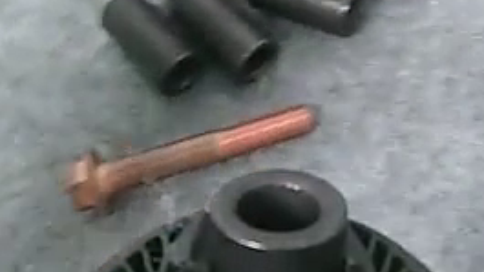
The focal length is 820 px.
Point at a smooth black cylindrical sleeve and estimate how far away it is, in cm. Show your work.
Pixel: (150, 39)
Endpoints: (130, 60), (176, 22)
Apparent span = √((176 − 130)² + (60 − 22)²) = 60 px
Actual span ≈ 1.9 cm
Depth = focal length × actual span ÷ apparent span = 820 × 1.9 ÷ 60 = 26.0 cm
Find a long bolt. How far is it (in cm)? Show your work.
Pixel: (97, 181)
Endpoints: (69, 190), (300, 106)
Apparent span = √((300 − 69)² + (190 − 106)²) = 246 px
Actual span ≈ 7.2 cm
Depth = focal length × actual span ÷ apparent span = 820 × 7.2 ÷ 246 = 24.0 cm
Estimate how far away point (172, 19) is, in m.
0.271
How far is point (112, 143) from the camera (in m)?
0.263
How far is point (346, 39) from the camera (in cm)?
26.7
